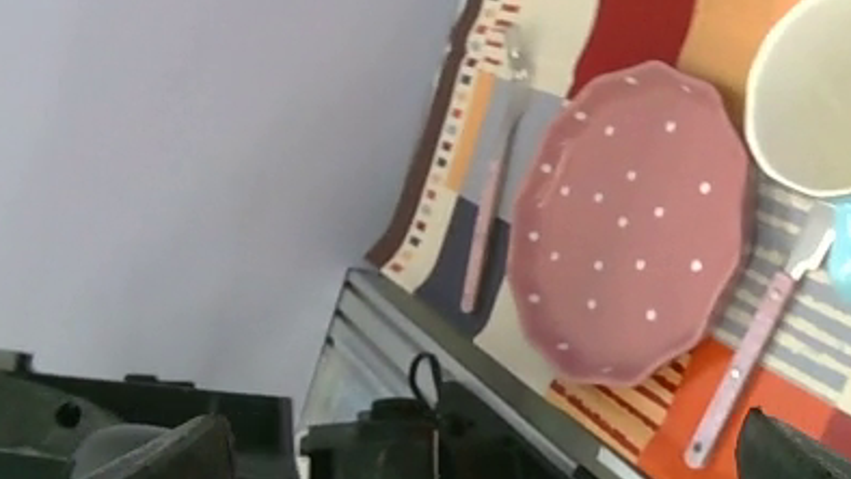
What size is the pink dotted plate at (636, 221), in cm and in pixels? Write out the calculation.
Actual size ≈ 19.4 cm
Opposite edges: (561, 379), (698, 78)
Size in the image = √((698 − 561)² + (379 − 78)²) = 331 px
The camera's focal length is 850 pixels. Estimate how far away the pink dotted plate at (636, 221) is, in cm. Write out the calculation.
Depth = focal length × actual size ÷ size in the image = 850 × 19.4 ÷ 331 = 49.8 cm
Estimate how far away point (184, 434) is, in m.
0.129
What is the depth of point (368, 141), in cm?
75.3
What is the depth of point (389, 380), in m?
0.725
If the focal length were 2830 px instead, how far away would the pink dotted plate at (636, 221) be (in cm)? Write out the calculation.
Depth = focal length × actual size ÷ size in the image = 2830 × 19.4 ÷ 331 = 165.9 cm
